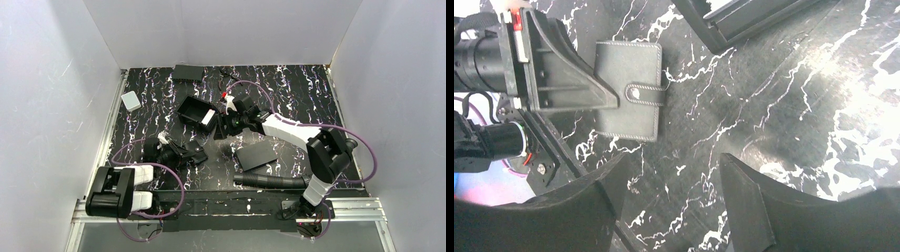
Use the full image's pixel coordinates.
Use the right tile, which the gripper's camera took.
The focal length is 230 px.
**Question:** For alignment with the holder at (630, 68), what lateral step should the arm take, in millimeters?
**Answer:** 45 millimeters left

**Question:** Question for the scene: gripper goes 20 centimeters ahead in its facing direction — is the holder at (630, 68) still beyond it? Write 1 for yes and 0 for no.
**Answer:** 0

